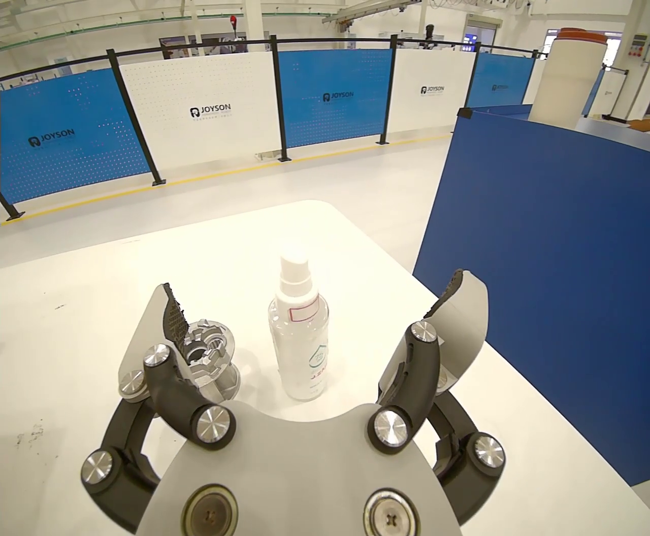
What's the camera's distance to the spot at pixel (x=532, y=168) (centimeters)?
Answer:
Its depth is about 37.2 centimeters.
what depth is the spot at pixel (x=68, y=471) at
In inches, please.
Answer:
6.3 inches.
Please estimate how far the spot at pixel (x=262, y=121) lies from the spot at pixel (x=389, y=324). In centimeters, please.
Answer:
I get 279.1 centimeters.
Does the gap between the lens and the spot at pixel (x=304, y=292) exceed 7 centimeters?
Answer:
Yes
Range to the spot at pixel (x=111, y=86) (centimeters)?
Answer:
That's 193.3 centimeters.
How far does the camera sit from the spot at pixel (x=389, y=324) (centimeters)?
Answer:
Roughly 25.2 centimeters.
